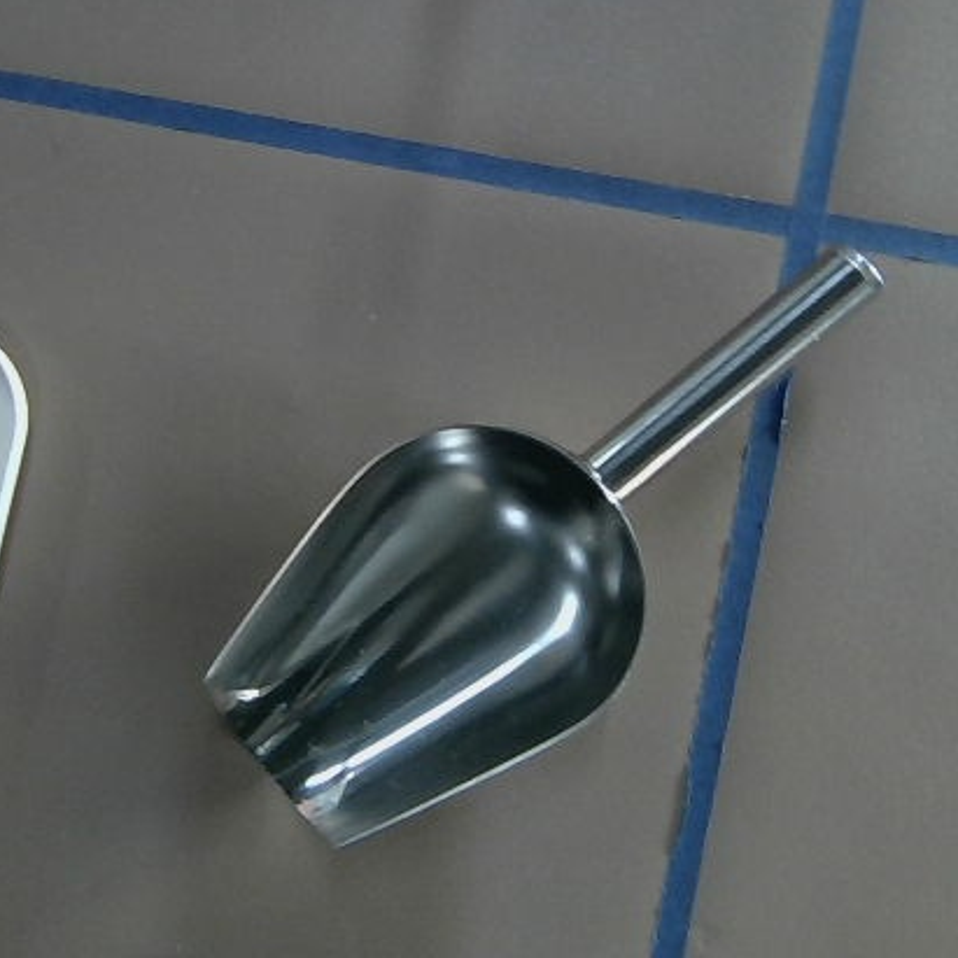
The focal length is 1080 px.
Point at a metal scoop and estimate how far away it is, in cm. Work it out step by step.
Pixel: (455, 614)
Endpoints: (266, 771), (866, 260)
Span in pixels = √((866 − 266)² + (771 − 260)²) = 788 px
Physical span ≈ 23.8 cm
Distance from the camera = focal length × physical span ÷ span in pixels = 1080 × 23.8 ÷ 788 = 32.6 cm
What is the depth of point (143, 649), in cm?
36.4
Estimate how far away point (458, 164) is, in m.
0.365
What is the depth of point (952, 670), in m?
0.338
